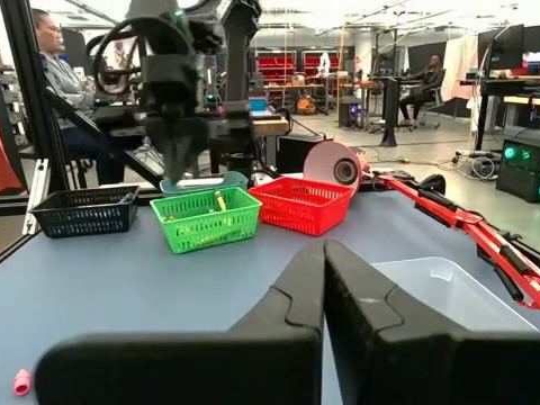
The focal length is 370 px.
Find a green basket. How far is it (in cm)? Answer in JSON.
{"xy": [200, 230], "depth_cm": 52.4}
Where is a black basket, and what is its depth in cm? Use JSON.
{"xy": [78, 213], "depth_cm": 58.0}
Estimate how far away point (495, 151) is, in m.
3.703
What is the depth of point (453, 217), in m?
0.506
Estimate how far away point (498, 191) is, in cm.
307.6
